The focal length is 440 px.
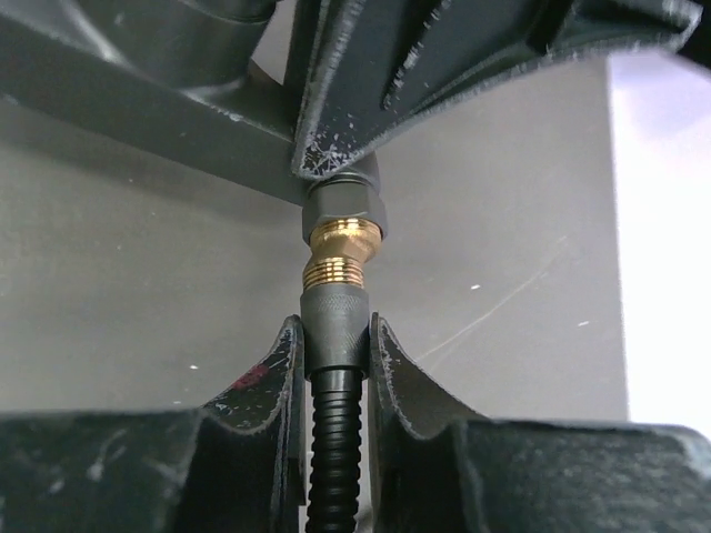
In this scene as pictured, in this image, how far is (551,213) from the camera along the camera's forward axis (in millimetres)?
415

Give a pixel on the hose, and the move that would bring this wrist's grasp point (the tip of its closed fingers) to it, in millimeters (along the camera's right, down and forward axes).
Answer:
(337, 444), offset (-1, 26, -34)

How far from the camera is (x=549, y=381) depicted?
392mm

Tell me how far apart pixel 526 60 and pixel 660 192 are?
50.3cm

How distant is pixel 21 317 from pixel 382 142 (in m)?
0.139

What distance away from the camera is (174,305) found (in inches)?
7.29

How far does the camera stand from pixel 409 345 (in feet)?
0.907

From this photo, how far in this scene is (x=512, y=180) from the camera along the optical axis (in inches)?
14.64

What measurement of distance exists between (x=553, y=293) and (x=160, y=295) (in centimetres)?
35.1

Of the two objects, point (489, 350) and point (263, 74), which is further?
point (489, 350)

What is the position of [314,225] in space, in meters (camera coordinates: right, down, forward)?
(-0.014, -0.015, 0.147)

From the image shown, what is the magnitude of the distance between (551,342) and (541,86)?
24.7 cm

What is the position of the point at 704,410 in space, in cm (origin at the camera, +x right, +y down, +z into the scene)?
(39.5, 15.8, 48.6)

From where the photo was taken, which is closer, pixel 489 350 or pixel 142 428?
pixel 142 428

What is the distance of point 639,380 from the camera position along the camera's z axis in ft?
1.750

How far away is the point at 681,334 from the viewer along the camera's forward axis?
501 millimetres

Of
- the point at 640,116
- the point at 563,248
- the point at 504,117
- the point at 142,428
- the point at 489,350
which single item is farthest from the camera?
the point at 640,116

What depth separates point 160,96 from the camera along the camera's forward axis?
11.7 centimetres
